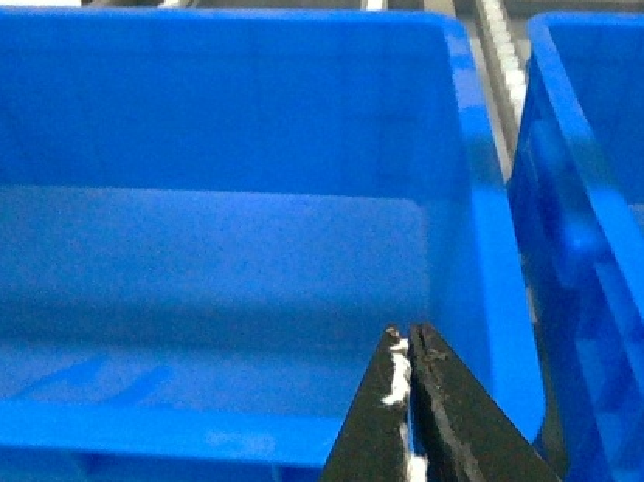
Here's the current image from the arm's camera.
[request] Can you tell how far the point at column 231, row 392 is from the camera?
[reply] 394 millimeters
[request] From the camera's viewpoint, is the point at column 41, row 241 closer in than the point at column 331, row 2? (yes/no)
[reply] yes
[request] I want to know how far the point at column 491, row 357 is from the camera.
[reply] 204 millimeters
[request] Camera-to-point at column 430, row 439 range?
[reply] 89 millimeters
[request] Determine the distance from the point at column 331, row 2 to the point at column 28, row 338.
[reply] 758 millimeters
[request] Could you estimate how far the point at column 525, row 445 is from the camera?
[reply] 74 millimeters
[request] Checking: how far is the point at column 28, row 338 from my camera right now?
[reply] 428 millimeters
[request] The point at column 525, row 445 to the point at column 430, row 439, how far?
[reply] 18 millimeters
